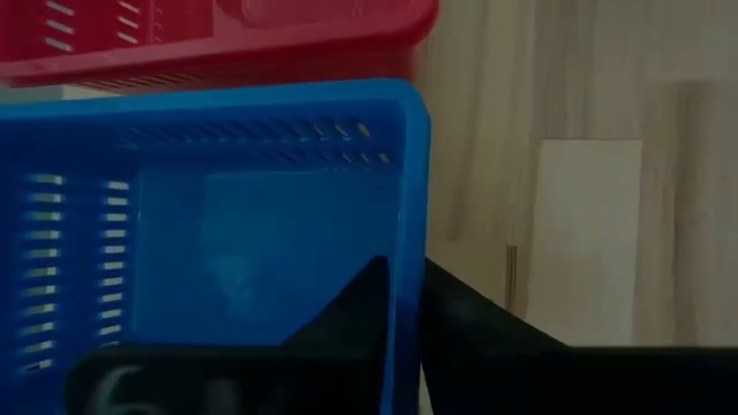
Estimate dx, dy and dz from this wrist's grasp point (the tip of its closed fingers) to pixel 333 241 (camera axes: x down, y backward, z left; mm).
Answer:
(-6, -57, 27)

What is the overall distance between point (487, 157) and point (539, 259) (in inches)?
2.10

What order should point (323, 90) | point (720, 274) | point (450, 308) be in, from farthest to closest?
1. point (720, 274)
2. point (323, 90)
3. point (450, 308)

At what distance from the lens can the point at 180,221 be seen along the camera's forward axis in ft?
0.62

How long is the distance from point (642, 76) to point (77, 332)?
277 mm

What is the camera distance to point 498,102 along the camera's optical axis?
17.8 centimetres

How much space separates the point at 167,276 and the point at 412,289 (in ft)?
0.51

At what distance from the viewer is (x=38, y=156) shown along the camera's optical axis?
0.15 m

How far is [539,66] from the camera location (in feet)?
0.57

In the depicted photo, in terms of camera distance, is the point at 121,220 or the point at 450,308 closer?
the point at 450,308

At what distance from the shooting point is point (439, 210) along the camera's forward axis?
18.3cm

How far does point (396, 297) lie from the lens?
0.08 metres

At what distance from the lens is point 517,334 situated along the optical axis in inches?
2.49

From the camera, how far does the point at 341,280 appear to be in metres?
0.17

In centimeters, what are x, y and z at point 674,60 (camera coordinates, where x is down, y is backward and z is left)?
(-6.5, -16.0, -13.1)

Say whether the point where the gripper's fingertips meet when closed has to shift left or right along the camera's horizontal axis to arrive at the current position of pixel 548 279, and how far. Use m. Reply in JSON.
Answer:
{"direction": "right", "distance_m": 0.070}

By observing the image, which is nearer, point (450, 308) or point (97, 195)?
point (450, 308)

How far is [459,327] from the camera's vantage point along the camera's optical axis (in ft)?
0.22

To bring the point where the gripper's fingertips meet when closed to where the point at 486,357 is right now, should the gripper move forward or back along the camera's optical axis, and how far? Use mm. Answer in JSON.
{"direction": "back", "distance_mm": 52}

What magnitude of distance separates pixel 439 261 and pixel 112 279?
161 mm

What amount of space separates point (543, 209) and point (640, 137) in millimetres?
51

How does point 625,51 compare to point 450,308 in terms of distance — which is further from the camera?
point 625,51

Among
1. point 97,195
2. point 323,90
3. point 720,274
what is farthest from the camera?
point 97,195

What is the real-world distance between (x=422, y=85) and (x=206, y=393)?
178 mm

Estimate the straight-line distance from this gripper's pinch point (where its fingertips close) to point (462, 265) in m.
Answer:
0.08

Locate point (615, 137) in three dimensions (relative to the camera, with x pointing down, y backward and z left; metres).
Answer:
(-0.033, -0.164, -0.108)

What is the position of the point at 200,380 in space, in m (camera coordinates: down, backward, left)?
(0.015, -0.034, 0.016)
